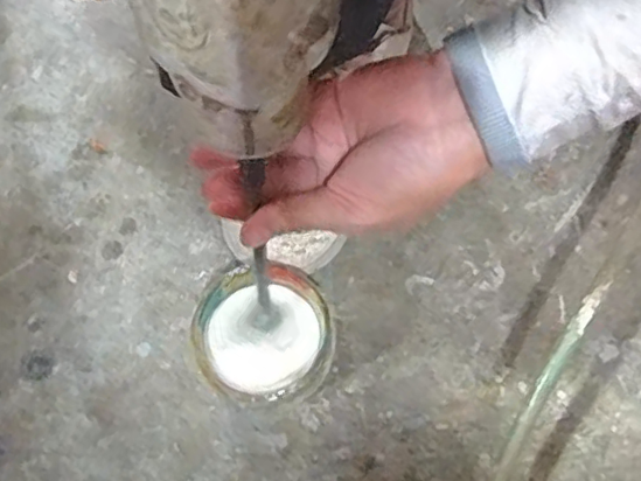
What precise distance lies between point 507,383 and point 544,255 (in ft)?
0.295

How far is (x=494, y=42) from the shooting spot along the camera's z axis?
25.4 cm

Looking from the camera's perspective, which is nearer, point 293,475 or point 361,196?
point 361,196

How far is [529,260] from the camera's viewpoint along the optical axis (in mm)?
441

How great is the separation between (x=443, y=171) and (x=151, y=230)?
10.13 inches

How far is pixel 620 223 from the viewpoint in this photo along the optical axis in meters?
0.444

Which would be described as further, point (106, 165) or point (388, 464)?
point (106, 165)

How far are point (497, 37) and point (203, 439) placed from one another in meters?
0.290

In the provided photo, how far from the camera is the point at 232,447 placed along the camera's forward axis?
1.341ft

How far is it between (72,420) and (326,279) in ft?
0.598

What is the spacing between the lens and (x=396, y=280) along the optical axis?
0.438 meters

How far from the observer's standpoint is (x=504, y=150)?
0.846 ft

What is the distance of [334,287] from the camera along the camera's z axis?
438 mm

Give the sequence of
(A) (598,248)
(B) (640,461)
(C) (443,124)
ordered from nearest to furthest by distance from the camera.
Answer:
(C) (443,124) → (B) (640,461) → (A) (598,248)

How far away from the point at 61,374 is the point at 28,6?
29.2 cm

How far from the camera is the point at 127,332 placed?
1.425 ft

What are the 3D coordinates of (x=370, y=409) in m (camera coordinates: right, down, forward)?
(0.031, 0.104, 0.412)

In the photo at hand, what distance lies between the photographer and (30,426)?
0.415 metres

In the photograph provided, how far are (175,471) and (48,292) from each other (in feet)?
0.479

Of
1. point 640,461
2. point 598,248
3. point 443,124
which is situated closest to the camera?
point 443,124

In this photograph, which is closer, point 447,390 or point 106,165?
point 447,390

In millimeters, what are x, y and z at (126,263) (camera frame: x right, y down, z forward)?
(-131, 15, 450)

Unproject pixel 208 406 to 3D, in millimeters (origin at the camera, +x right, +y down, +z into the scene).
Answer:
(-70, 104, 417)
